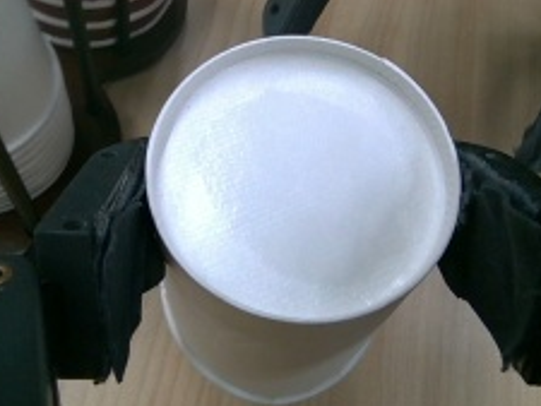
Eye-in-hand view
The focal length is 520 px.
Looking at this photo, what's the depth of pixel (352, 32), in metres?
0.311m
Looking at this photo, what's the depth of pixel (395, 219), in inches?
3.5in
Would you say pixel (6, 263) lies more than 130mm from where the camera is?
No
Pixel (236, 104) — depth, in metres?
0.093m
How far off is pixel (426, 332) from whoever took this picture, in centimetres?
24.8cm
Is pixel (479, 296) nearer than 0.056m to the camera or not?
No
